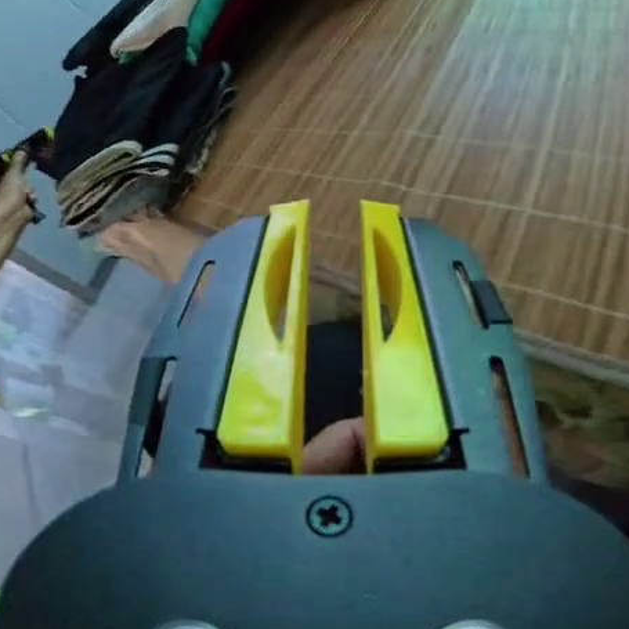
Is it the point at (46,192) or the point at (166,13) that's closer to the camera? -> point at (166,13)
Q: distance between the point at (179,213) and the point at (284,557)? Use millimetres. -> 581
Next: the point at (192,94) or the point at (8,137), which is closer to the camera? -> point at (192,94)
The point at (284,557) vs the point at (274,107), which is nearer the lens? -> point at (284,557)
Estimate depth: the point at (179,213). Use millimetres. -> 561
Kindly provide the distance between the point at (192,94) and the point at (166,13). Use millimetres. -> 232
